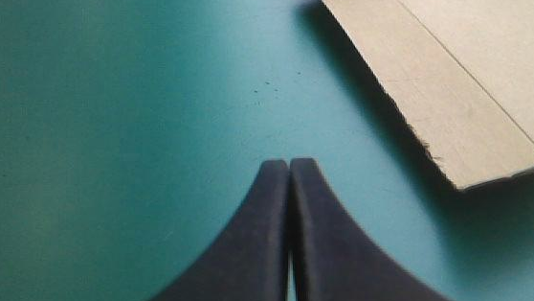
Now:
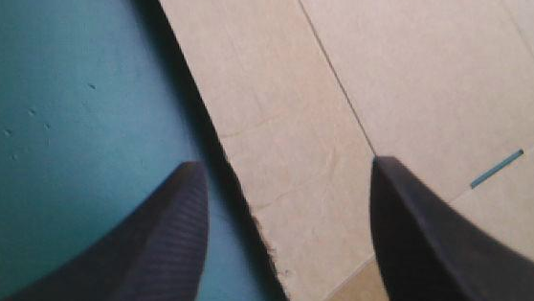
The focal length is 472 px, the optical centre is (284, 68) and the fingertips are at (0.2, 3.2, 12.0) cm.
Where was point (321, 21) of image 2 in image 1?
[446, 40]
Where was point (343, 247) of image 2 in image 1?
[487, 158]
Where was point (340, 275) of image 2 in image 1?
[488, 173]
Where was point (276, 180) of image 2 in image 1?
[423, 109]
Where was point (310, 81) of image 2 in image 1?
[442, 67]
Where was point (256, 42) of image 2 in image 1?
[399, 43]
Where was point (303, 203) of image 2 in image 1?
[448, 126]
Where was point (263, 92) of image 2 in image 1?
[407, 65]
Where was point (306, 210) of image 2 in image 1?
[451, 130]
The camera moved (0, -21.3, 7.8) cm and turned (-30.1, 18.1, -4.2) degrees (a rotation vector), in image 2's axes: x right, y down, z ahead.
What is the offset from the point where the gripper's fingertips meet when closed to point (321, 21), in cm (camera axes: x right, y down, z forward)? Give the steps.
Same point in image 1: (446, 40)
Lens distortion: small
Corrected for the turn = (446, 40) rotated by (30.1, -18.1, 4.2) degrees = (314, -226)
Shift in y = -226 − 21 = -247 px
Pixels from centre = -226 − 68 = -294 px
Depth = (focal length × move down − pixels from centre × move ahead) / shift = (472 × (-21.3) − (-294) × 7.8) / (-247) = (-10053.6 − (-2293.2)) / (-247) = -7760.4 / (-247) = 31.4 cm
Right of the camera = (x − centre x) × depth / focal length = (321 − 284) × 31.4 / 472 = 2.5 cm
Down from the camera = (y − centre y) × depth / focal length = (21 − 68) × 31.4 / 472 = -3.1 cm
From the fingertips = (right, down, depth) − fingertips = (2.5, -3.1, 31.4) − (0.2, 3.2, 12.0) = (2.3, -6.3, 19.4) cm
Between the fingers? no
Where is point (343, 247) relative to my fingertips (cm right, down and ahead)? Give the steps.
Same point in image 1: (487, 158)
Lens distortion: small
Corrected for the turn = (487, 158) rotated by (30.1, -18.1, 4.2) degrees = (330, -87)
Shift in y = -87 − 247 = -334 px
Pixels from centre = -87 − 68 = -155 px
Depth = (focal length × move down − pixels from centre × move ahead) / shift = (472 × (-21.3) − (-155) × 7.8) / (-334) = (-10053.6 − (-1209)) / (-334) = -8844.6 / (-334) = 26.5 cm
Right of the camera = (x − centre x) × depth / focal length = (343 − 284) × 26.5 / 472 = 3.3 cm
Down from the camera = (y − centre y) × depth / focal length = (247 − 68) × 26.5 / 472 = 10.0 cm
From the fingertips = (right, down, depth) − fingertips = (3.3, 10.0, 26.5) − (0.2, 3.2, 12.0) = (3.1, 6.8, 14.5) cm
Between the fingers? no
